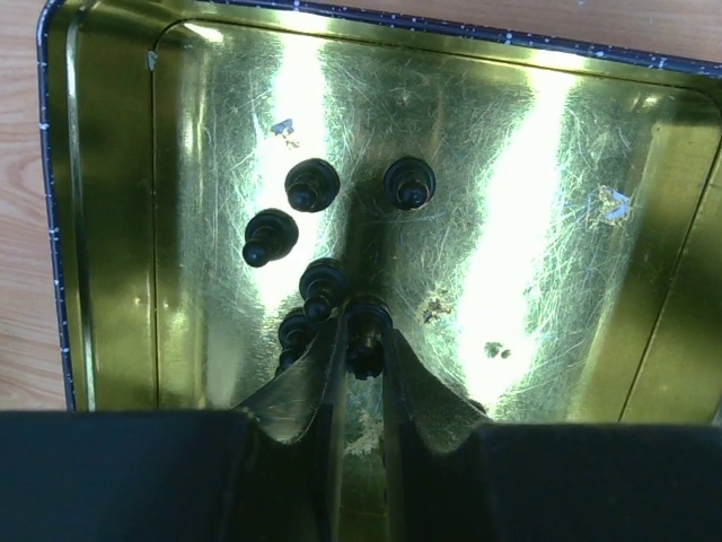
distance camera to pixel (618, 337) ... 16.3 centimeters
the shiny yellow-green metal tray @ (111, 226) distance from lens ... 13.0 centimeters
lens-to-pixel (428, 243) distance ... 15.5 centimeters
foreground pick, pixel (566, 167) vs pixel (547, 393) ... Pixel (566, 167)
